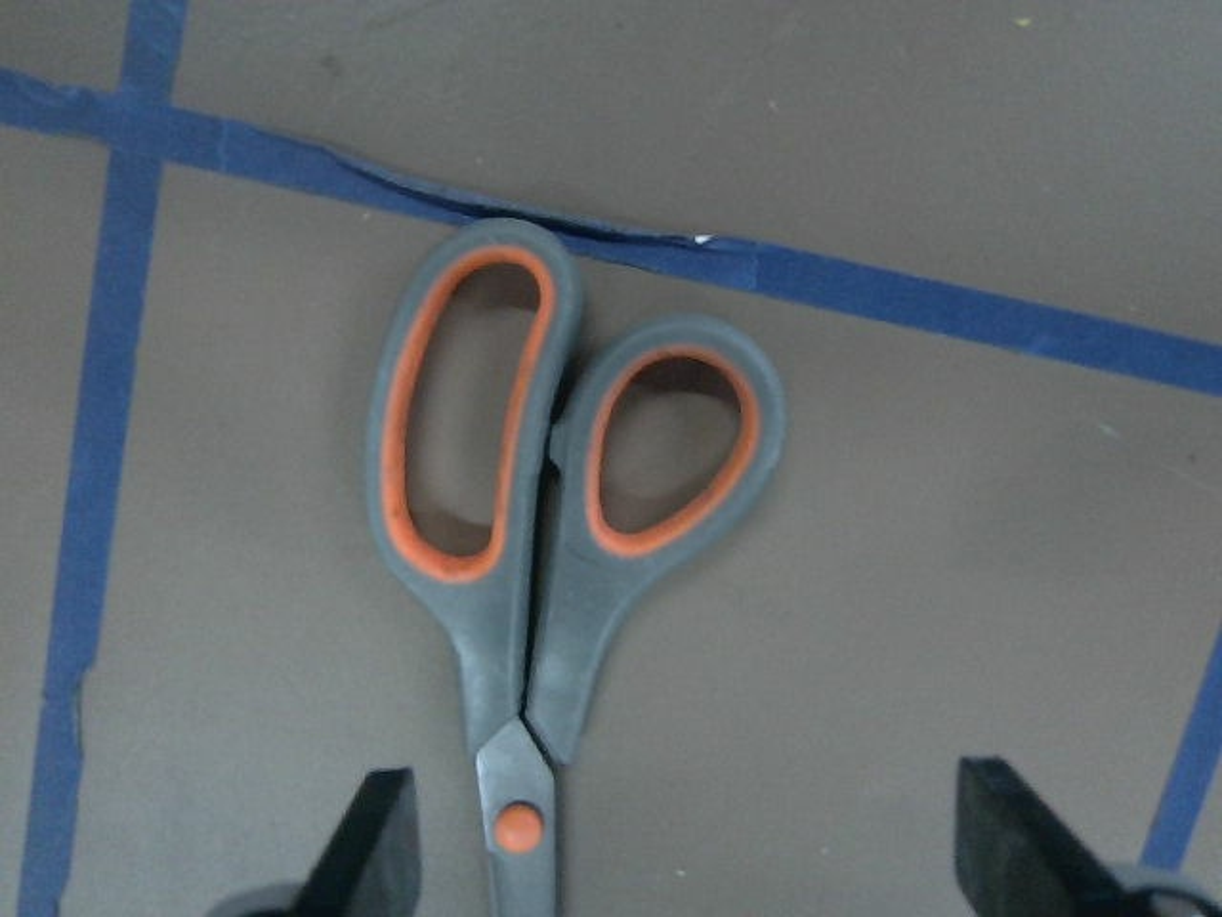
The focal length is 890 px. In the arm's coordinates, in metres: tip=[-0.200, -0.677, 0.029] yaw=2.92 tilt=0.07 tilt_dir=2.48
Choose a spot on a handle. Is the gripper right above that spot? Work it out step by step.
Handle: pixel (478, 593)
Going straight down, the gripper lands at: (664, 717)
Gap right in the image ≈ -0.037 m
Gap up in the image ≈ 0.032 m
Image right, in the arm's axes = (cos(yaw), sin(yaw)) = (cos(2.92), sin(2.92)) = (-0.976, 0.220)
Image up, in the arm's axes = (-sin(yaw), cos(yaw)) = (-0.220, -0.976)
Move = gap right × image right + gap up × image up = -0.037 × (-0.976, 0.220) + 0.032 × (-0.220, -0.976) = (0.029, -0.039) m
Goal = tip + move = (-0.200, -0.677) + (0.029, -0.039) = (-0.171, -0.716) m
Distance to move = √(0.029² + (-0.039)²) = 0.049 m
Lined up (within 0.02 m)? 0.049 ≥ 0.02, so no
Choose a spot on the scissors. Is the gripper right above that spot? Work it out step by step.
Scissors: pixel (524, 705)
Going straight down, the gripper lands at: (664, 717)
Gap right in the image ≈ -0.030 m
Gap up in the image ≈ 0.007 m
Image right, in the arm's axes = (cos(yaw), sin(yaw)) = (cos(2.92), sin(2.92)) = (-0.976, 0.220)
Image up, in the arm's axes = (-sin(yaw), cos(yaw)) = (-0.220, -0.976)
Move = gap right × image right + gap up × image up = -0.030 × (-0.976, 0.220) + 0.007 × (-0.220, -0.976) = (0.028, -0.013) m
Goal = tip + move = (-0.200, -0.677) + (0.028, -0.013) = (-0.172, -0.690) m
Distance to move = √(0.028² + (-0.013)²) = 0.031 m
Lined up (within 0.02 m)? 0.031 ≥ 0.02, so no
